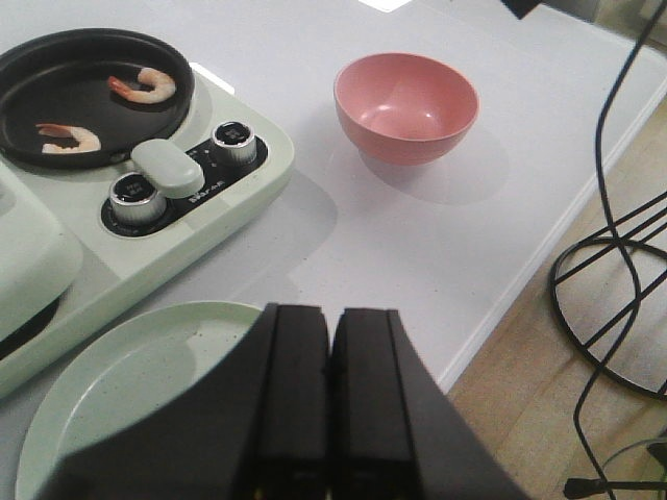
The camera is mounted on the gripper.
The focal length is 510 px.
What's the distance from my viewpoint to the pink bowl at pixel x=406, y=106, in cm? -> about 52.1 cm
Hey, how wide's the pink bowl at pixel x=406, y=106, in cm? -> about 12.9 cm
